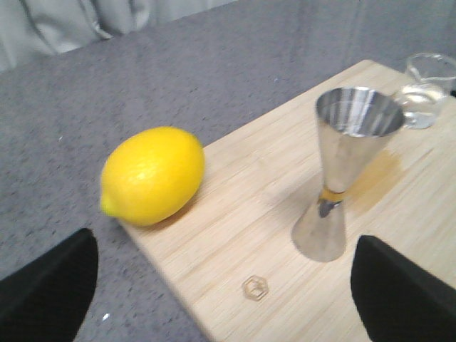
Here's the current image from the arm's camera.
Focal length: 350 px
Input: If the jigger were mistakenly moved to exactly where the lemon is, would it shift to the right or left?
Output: left
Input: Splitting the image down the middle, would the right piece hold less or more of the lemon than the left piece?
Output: less
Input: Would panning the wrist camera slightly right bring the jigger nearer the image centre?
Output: yes
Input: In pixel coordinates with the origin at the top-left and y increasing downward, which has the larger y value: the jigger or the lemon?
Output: the lemon
